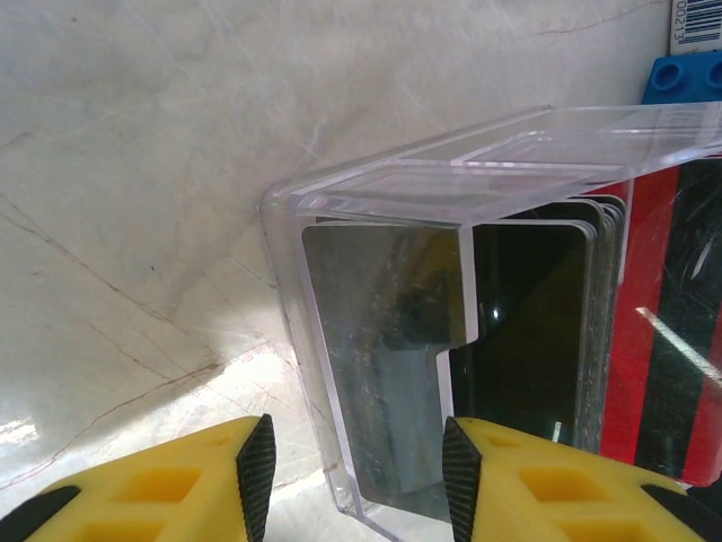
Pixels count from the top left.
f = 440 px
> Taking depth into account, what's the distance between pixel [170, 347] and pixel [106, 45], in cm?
5.9 centimeters.
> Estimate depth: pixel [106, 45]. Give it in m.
0.075 meters.
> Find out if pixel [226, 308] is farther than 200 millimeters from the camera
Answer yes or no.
No.
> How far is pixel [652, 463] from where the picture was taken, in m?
0.114 meters.
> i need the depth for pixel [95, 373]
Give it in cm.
9.0 centimeters.
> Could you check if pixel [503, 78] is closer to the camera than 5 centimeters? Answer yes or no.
No.
